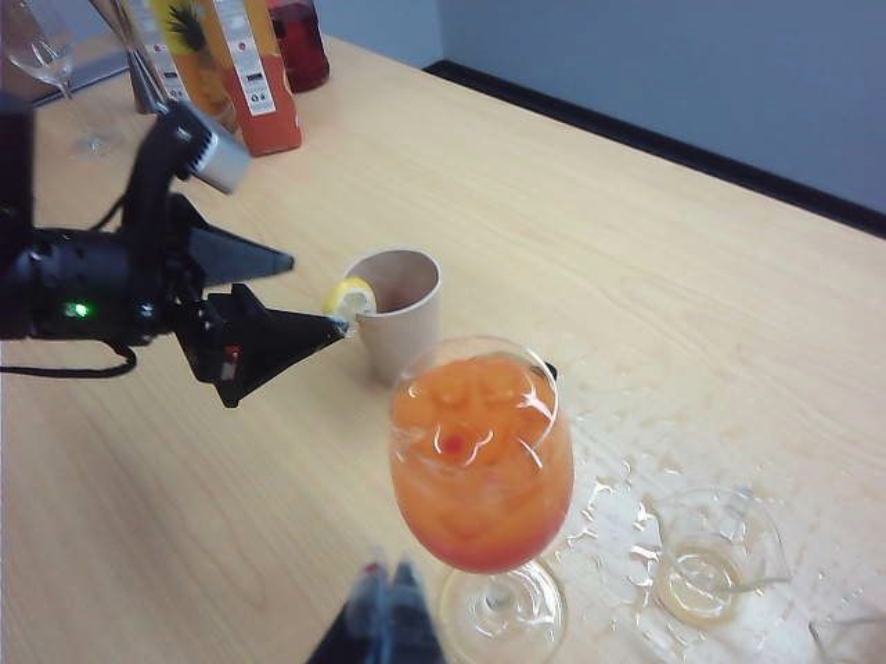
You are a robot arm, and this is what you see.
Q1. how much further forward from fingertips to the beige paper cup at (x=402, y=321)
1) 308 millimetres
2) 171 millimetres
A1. 1

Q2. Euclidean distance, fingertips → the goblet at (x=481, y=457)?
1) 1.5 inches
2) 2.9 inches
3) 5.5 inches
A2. 3

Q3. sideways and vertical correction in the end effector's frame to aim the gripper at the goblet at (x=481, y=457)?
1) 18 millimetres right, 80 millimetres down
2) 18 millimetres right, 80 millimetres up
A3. 1

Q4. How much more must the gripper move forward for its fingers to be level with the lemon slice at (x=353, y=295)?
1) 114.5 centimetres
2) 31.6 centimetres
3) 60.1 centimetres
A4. 2

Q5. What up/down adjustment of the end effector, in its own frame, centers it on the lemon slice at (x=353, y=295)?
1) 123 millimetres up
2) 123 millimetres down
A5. 2

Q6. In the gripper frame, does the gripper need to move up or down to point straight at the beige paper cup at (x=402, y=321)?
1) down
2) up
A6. 1

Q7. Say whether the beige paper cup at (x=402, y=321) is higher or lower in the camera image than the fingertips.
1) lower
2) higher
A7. 2

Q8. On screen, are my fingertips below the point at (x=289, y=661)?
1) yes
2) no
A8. 2

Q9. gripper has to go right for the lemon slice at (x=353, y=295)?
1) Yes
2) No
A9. 2

